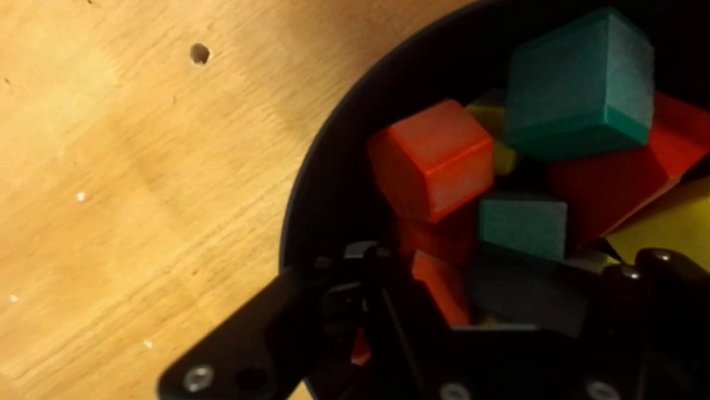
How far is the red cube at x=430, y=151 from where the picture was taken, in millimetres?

121

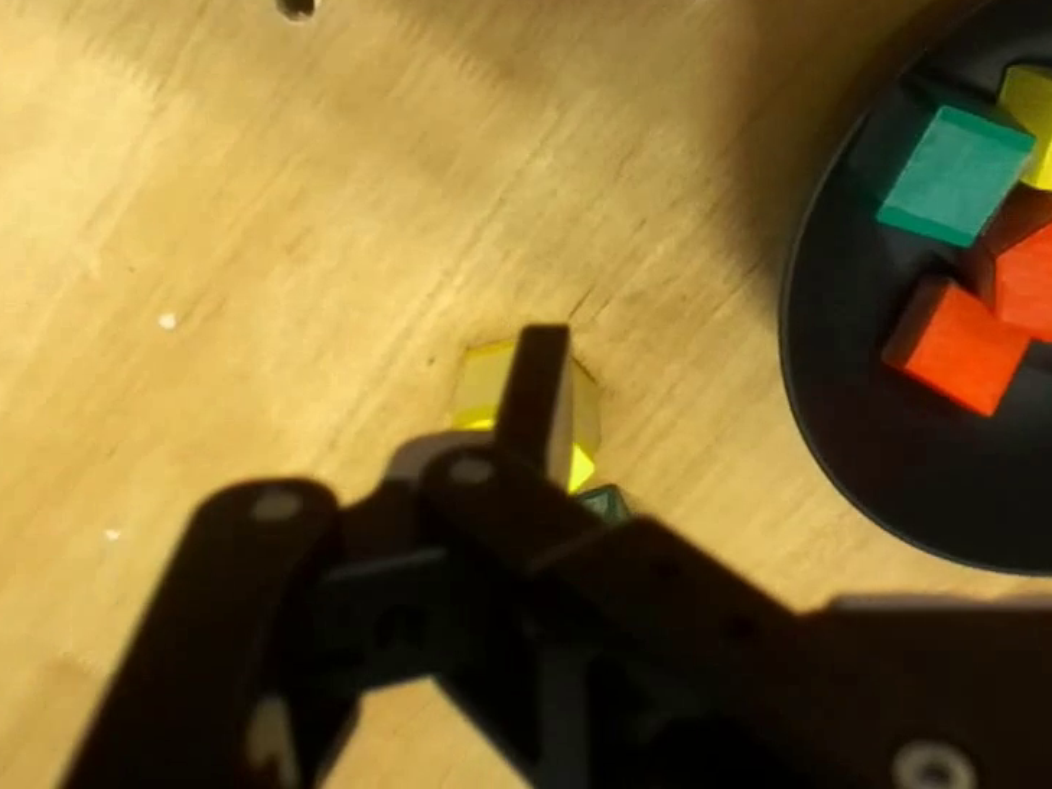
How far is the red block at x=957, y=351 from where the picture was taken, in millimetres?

293

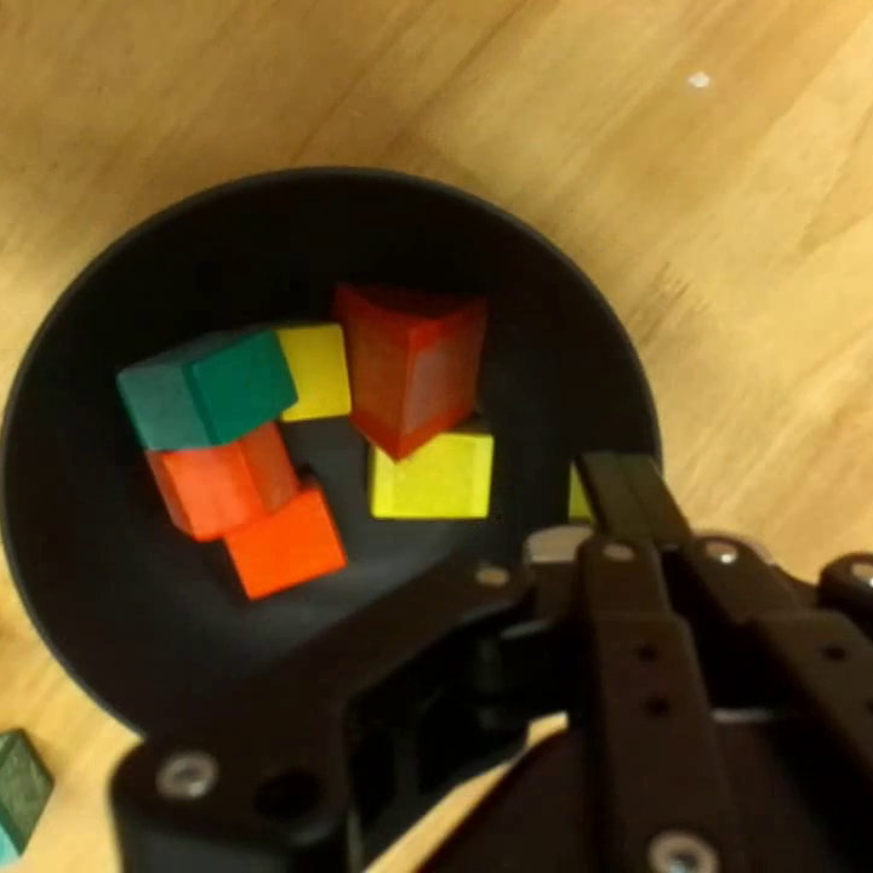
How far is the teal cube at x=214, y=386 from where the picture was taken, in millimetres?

238

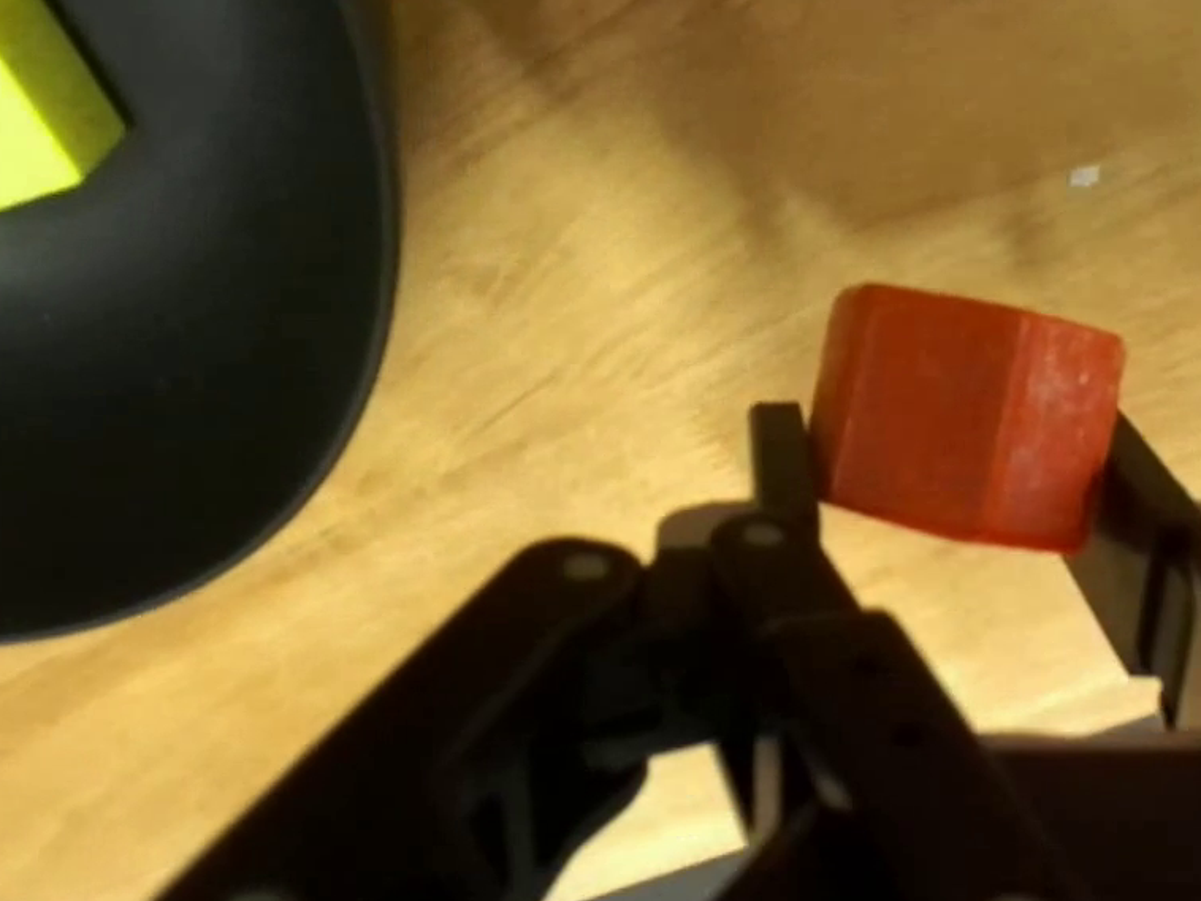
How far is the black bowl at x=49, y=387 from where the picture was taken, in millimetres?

201

